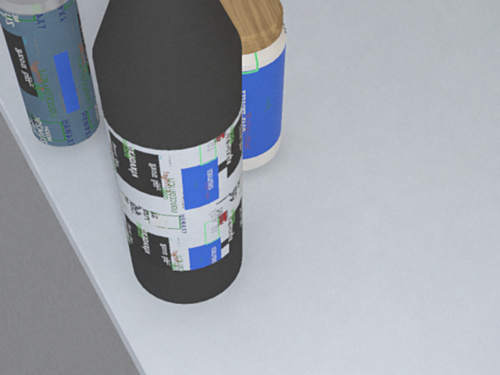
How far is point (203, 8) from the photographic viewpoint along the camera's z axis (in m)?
0.36

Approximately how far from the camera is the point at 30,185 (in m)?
1.64

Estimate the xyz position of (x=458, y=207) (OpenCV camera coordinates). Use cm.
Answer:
(15.2, 1.5, 56.9)

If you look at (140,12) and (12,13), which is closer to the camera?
(140,12)

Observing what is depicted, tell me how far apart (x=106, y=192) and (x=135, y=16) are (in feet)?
0.79

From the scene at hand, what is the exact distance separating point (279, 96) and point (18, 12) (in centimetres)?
18.2

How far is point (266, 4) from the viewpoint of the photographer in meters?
0.51

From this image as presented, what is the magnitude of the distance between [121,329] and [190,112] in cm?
18.8

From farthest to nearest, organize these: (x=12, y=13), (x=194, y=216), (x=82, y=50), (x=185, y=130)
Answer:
(x=82, y=50), (x=12, y=13), (x=194, y=216), (x=185, y=130)

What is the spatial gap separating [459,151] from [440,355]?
7.04 inches

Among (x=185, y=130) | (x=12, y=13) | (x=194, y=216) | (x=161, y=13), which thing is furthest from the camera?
(x=12, y=13)

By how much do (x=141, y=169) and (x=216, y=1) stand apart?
0.10 m

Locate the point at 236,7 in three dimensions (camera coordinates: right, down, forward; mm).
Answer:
(-9, -118, 509)

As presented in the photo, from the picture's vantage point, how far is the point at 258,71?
1.676 ft

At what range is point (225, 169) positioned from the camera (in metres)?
0.43

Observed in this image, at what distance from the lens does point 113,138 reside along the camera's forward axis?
1.360 feet

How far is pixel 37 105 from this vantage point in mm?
567

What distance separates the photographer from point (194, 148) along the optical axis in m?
0.40

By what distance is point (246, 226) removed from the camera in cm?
55.6

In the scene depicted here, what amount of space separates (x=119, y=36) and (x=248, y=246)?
0.22m

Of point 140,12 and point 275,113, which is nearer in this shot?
point 140,12

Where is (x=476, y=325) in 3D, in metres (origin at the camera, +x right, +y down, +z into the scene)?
(0.147, 0.089, 0.506)

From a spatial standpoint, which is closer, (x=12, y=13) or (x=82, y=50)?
(x=12, y=13)
